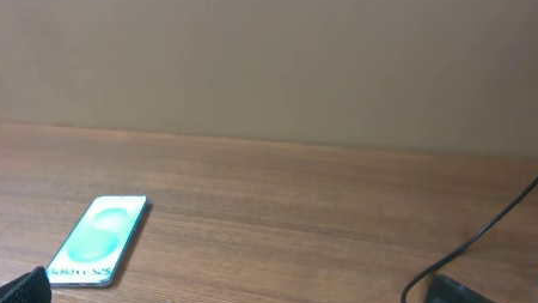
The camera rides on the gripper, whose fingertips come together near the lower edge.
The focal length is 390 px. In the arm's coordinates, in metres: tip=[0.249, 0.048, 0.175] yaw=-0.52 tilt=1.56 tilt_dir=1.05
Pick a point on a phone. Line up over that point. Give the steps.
Phone: at (83, 265)
Spot straight below the gripper: below the picture
Error right in the picture ≈ -0.153 m
Error up in the picture ≈ 0.217 m
Picture right, in the arm's axes = (cos(yaw), sin(yaw)) = (cos(-0.52), sin(-0.52)) = (0.868, -0.497)
Picture up, in the arm's axes = (-sin(yaw), cos(yaw)) = (0.497, 0.868)
Move = error right × picture right + error up × picture up = -0.153 × (0.868, -0.497) + 0.217 × (0.497, 0.868) = (-0.025, 0.264) m
Target = tip + move = (0.249, 0.048) + (-0.025, 0.264) = (0.224, 0.312) m
Distance to move = √((-0.025)² + 0.264²) = 0.265 m
Lined up before the move (within 0.02 m)? 0.265 ≥ 0.02, so no
